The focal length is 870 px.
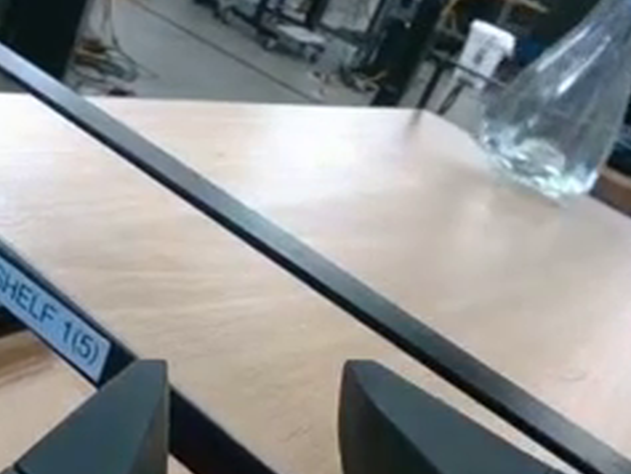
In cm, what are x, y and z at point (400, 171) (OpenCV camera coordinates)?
(3.4, -2.7, 37.0)

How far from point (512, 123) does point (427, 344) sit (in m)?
0.340

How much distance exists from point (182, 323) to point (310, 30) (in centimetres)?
498.7

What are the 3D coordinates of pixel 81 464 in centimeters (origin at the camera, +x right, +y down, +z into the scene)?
(-2.0, 2.0, 7.2)

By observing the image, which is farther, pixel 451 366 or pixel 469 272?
pixel 469 272

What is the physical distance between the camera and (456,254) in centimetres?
29.7

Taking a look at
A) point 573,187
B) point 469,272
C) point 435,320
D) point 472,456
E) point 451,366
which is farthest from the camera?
point 573,187

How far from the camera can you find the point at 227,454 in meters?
0.143

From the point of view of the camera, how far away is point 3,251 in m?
0.169

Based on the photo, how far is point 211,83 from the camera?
432.0cm

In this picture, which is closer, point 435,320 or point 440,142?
point 435,320

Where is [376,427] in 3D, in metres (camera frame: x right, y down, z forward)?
(0.006, 0.020, 0.091)

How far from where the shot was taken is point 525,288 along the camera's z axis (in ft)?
0.968

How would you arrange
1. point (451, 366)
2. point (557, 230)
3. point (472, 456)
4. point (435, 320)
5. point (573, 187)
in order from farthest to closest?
point (573, 187) → point (557, 230) → point (435, 320) → point (451, 366) → point (472, 456)

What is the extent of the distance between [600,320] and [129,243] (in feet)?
0.573

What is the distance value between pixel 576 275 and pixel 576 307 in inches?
1.50

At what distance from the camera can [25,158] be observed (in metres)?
0.210

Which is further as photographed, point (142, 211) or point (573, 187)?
point (573, 187)

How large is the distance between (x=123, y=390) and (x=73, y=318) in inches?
2.89

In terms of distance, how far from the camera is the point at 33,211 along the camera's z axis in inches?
7.34

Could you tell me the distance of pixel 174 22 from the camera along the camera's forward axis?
16.132 feet

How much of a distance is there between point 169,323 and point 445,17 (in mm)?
4949

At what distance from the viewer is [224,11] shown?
4.996 m
